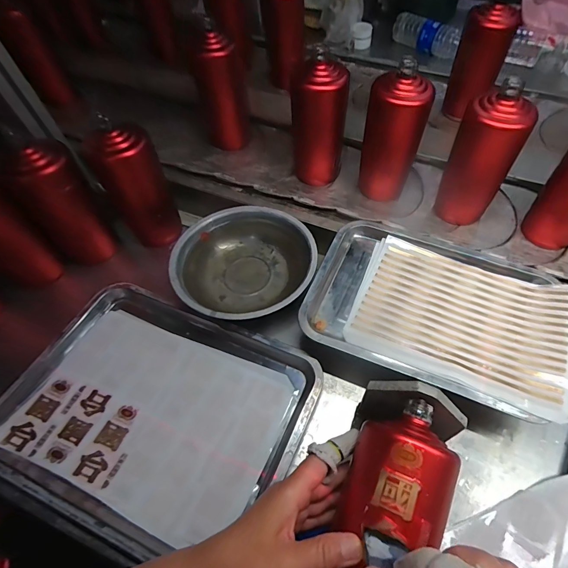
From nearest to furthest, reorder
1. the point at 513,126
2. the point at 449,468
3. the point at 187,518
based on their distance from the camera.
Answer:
the point at 449,468, the point at 187,518, the point at 513,126

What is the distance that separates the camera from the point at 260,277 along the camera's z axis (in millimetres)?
523

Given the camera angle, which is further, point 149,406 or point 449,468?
point 149,406

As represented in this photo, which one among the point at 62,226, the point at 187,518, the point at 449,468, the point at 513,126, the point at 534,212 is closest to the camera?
the point at 449,468

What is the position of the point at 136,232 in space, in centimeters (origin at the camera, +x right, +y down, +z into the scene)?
(-23.9, -8.3, 59.0)

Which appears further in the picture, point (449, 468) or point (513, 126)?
point (513, 126)

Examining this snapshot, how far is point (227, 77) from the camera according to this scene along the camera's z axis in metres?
0.616

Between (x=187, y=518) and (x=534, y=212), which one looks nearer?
(x=187, y=518)

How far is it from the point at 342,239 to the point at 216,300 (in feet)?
0.660

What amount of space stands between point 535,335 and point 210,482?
1.337 feet

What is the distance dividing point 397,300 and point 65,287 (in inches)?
19.48

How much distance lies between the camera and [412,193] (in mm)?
592

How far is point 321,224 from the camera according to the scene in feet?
1.768

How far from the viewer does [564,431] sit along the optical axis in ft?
1.236

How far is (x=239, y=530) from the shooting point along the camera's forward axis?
254 millimetres

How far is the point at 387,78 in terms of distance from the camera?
1.546ft

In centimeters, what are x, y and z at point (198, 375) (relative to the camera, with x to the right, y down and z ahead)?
(-10.9, 11.9, 45.1)

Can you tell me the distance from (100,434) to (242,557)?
25.1cm

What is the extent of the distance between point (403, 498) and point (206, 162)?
604 millimetres

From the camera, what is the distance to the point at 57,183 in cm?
49.4

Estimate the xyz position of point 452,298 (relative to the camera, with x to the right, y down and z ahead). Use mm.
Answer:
(220, 19, 432)

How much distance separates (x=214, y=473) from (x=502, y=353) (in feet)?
1.163

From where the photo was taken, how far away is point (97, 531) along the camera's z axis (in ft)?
1.119
